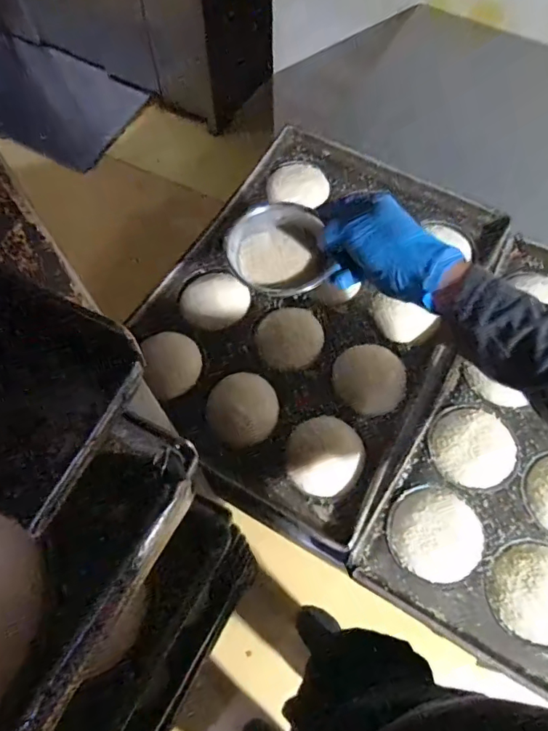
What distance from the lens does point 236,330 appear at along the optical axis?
25.11 inches

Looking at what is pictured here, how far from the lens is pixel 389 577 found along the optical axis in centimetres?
52.5

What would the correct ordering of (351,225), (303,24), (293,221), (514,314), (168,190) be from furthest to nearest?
1. (168,190)
2. (303,24)
3. (293,221)
4. (351,225)
5. (514,314)

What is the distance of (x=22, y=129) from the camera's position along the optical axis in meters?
2.056

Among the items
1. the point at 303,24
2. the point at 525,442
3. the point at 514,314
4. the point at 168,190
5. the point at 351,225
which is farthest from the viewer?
the point at 168,190

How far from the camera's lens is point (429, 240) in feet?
1.348

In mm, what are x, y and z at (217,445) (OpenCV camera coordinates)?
(-68, 97, 581)

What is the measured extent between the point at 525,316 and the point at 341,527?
30.1 cm

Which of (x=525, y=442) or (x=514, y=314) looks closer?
(x=514, y=314)

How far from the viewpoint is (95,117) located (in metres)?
1.956

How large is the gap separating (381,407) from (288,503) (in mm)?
164

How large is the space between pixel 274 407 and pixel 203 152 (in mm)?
1716

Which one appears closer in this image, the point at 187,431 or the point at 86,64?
the point at 187,431

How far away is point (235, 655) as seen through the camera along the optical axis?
118.7cm

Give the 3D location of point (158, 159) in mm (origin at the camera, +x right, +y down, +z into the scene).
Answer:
(-499, -886, 2074)

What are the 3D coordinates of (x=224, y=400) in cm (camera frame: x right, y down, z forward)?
(-6.2, 4.4, 60.1)

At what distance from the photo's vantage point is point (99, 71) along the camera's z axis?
1.877 meters

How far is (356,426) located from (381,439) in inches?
1.30

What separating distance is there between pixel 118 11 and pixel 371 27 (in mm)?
1112

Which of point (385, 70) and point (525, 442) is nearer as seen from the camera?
point (525, 442)

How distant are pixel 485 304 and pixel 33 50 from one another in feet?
7.071

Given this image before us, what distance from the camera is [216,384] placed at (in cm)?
60.9

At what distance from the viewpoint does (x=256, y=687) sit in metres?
1.176
